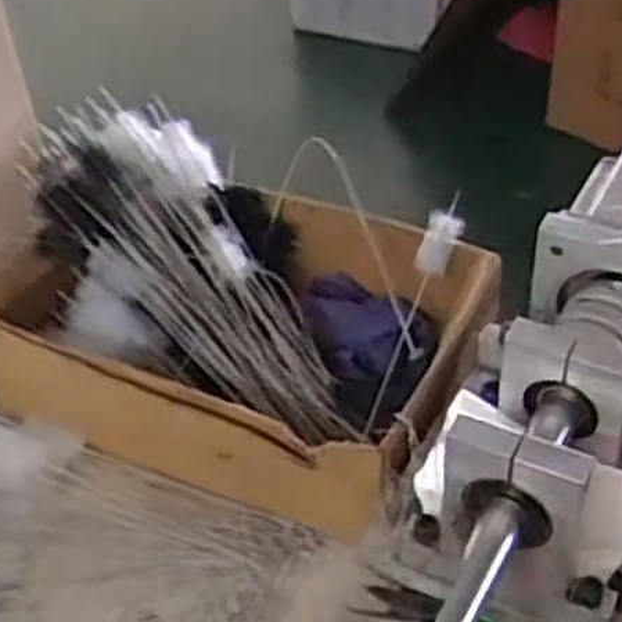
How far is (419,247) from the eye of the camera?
682 mm

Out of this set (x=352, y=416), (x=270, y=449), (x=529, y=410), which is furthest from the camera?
(x=352, y=416)

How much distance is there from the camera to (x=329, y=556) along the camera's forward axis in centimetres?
60.6

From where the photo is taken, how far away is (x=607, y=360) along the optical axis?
46.7 centimetres

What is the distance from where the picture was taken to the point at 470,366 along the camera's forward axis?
2.017ft

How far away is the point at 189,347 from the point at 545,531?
0.910 feet

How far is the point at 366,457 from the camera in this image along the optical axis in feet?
1.80

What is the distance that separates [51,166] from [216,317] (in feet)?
0.47

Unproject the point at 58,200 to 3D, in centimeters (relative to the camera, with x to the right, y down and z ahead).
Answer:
(-15.3, -6.7, 66.6)

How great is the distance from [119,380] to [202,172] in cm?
17.5

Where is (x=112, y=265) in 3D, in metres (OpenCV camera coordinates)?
(-0.122, -0.028, 0.671)

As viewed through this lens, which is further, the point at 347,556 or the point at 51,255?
the point at 51,255

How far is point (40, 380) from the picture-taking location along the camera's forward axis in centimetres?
64.8

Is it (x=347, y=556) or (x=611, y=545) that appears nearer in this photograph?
(x=611, y=545)

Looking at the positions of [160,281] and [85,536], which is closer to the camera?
[85,536]

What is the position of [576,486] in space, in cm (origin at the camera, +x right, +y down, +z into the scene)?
(10.7, 7.1, 42.2)

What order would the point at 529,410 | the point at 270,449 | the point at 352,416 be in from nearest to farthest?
1. the point at 529,410
2. the point at 270,449
3. the point at 352,416

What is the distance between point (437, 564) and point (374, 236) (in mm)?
253

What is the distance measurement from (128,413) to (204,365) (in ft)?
0.18

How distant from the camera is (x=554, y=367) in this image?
1.578 ft

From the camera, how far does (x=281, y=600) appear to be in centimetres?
58.5

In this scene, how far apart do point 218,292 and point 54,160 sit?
0.14 metres

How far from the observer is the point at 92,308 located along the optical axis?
68.2cm
